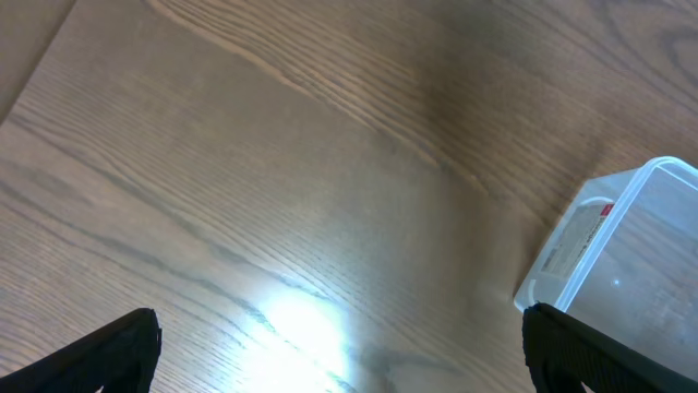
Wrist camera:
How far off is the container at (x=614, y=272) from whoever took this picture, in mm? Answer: Roughly 379mm
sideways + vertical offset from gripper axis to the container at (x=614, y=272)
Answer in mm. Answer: 285mm right, 167mm down
